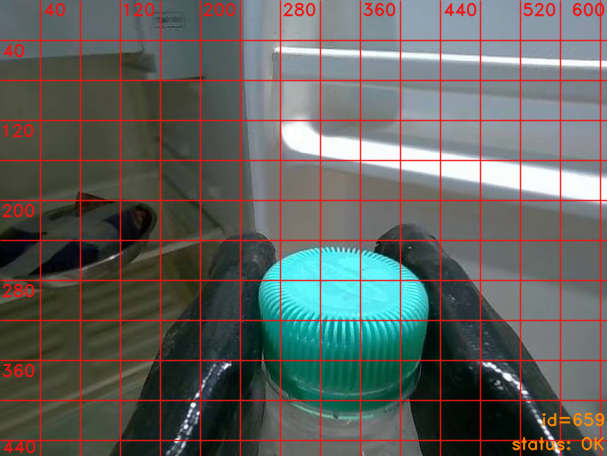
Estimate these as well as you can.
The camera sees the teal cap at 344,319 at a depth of 2.4 in.
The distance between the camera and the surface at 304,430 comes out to 2.6 in.
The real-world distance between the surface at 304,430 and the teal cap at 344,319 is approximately 0.9 in.
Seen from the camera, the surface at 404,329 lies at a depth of 2.4 in.
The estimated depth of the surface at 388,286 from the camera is 2.7 in.
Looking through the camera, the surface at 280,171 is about 9.0 in away.
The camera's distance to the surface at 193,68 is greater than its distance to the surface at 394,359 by 11.7 in.
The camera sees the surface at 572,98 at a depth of 5.2 in.
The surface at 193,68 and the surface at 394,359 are 14.3 in apart.
